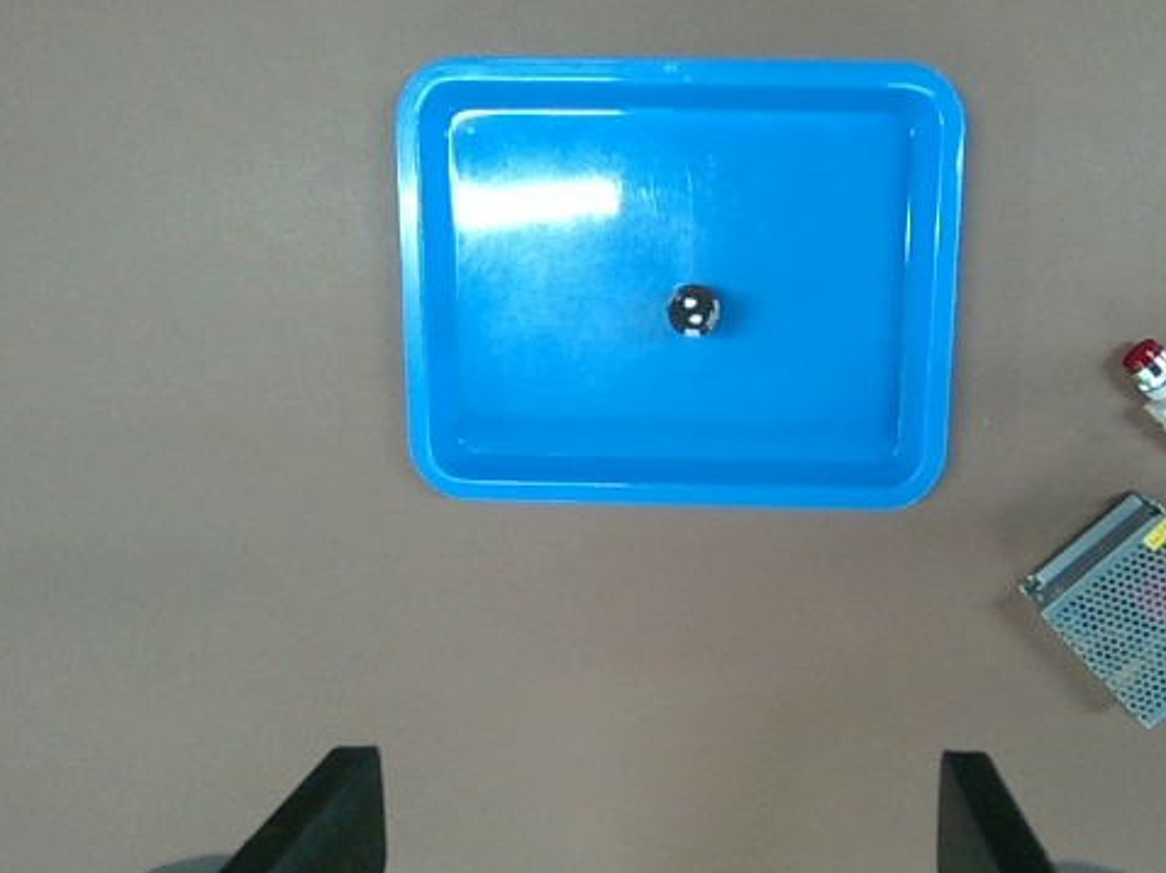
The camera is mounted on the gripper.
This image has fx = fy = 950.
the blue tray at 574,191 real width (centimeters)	33.3
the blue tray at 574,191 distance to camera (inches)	23.0
